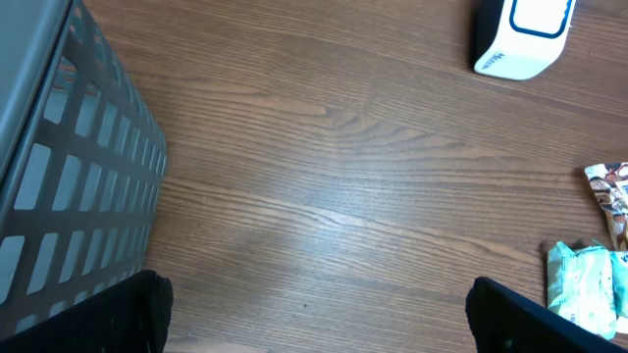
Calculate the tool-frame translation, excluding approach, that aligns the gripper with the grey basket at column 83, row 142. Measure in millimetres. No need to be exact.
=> 111 millimetres left, 20 millimetres up
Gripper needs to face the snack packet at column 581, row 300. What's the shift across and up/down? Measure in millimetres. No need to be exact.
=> 320 millimetres right, 227 millimetres down
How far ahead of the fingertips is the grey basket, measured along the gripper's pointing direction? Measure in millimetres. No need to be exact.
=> Roughly 73 millimetres
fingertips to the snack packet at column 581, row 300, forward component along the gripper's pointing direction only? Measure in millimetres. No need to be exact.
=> Roughly 205 millimetres
